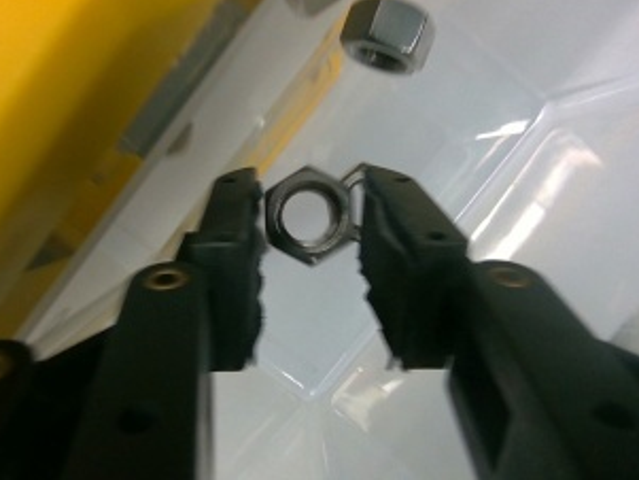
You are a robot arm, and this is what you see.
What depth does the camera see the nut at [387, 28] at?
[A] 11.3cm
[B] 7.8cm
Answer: A
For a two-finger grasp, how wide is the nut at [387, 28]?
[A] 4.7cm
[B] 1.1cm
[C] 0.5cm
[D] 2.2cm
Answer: D
